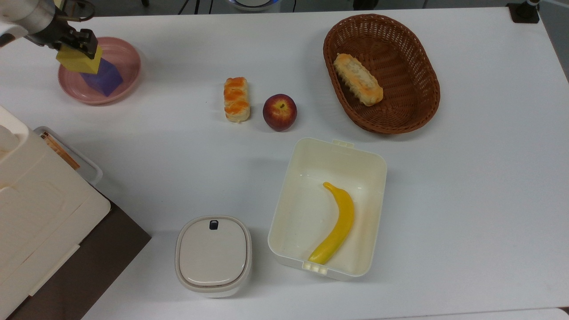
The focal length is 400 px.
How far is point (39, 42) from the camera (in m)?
0.721
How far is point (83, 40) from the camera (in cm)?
77.0
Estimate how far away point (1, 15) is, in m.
0.615
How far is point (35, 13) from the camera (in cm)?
63.8
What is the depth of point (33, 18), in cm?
64.3
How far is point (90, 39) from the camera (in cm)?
76.5
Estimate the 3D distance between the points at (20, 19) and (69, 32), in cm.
11.6
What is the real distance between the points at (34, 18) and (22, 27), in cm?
2.7
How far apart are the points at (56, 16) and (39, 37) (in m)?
0.048
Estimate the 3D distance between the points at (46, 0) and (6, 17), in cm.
6.8
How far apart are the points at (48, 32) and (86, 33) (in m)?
0.074
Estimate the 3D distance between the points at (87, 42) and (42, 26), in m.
0.097
